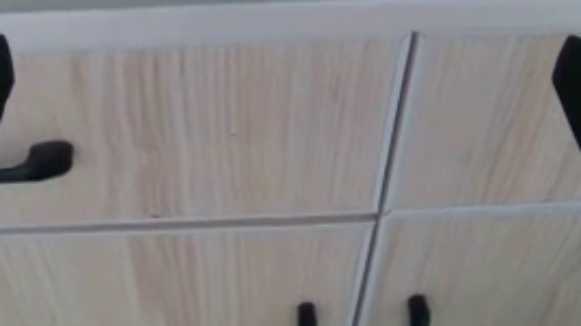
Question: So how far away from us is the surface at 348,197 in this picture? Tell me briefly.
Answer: The surface at 348,197 is at a depth of 38.5 cm.

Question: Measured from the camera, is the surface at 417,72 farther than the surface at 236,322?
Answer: no

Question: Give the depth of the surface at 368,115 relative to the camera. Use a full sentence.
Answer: The range from the camera to the surface at 368,115 is 33.9 cm.

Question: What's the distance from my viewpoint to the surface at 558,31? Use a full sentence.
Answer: The image puts the surface at 558,31 at a depth of 31.2 cm.

